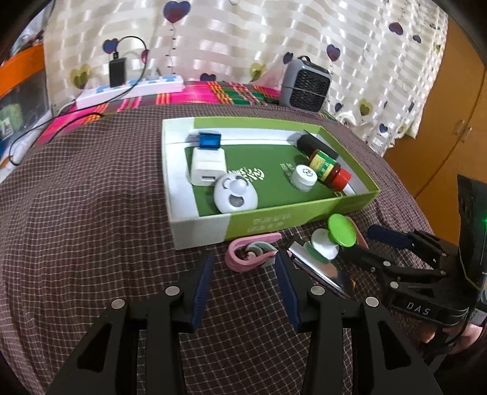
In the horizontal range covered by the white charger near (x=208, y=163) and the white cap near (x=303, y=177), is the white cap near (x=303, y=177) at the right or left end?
Right.
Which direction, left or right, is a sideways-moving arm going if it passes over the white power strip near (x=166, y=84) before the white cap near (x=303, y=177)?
Right.
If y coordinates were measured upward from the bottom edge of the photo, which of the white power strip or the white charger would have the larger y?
The white power strip.
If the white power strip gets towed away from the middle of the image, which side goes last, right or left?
Right.
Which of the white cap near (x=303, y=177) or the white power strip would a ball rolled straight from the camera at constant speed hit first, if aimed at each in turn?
The white cap.
